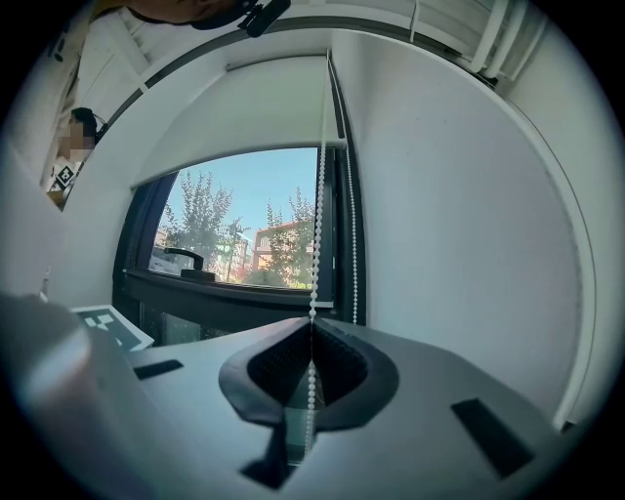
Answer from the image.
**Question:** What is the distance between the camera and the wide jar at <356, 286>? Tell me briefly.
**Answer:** There isn't a wide jar in this view.

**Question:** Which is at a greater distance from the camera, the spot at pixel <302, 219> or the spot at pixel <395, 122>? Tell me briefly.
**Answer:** That would be the spot at pixel <302, 219>.

